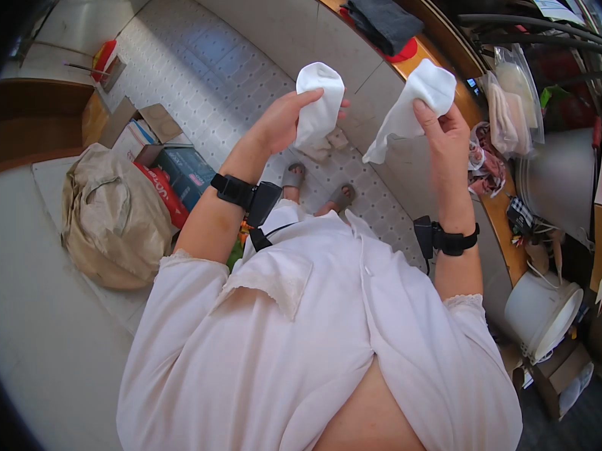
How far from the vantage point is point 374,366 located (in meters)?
0.15

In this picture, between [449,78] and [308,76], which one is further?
[308,76]

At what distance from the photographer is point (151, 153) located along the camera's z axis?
919 mm

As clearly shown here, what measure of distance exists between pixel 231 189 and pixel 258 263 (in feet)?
0.45

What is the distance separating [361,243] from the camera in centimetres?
32.1

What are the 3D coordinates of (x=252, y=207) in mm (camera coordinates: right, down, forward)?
(-72, -27, 344)

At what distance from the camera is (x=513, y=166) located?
410 millimetres

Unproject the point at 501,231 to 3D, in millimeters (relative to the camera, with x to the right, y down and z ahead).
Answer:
(533, 17, 451)

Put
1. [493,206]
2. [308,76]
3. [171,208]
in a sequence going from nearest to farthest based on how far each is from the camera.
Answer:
[308,76] → [493,206] → [171,208]

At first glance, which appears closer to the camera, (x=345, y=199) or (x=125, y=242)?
(x=125, y=242)

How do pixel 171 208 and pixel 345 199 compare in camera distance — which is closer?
pixel 171 208

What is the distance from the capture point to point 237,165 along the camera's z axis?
12.62 inches

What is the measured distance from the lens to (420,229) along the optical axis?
1.104 feet

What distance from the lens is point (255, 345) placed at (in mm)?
161

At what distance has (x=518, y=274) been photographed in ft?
1.63

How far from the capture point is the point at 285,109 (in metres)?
0.31

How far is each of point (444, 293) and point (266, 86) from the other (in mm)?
1351

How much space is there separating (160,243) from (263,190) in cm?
48.7

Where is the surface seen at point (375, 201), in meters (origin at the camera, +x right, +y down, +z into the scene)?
(0.453, -0.149, 1.359)

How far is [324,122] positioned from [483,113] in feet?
1.33

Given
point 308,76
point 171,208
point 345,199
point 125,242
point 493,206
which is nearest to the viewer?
point 308,76

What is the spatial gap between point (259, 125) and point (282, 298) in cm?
24.2

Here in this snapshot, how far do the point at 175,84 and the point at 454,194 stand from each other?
5.416 ft
